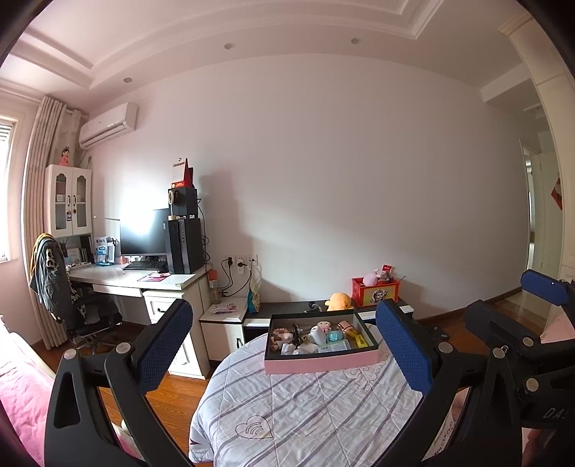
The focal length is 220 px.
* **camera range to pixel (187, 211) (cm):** 140.9
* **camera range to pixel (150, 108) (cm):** 163.5
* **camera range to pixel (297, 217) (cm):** 166.4
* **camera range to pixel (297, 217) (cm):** 166.3
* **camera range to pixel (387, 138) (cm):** 159.8
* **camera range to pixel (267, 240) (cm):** 168.1
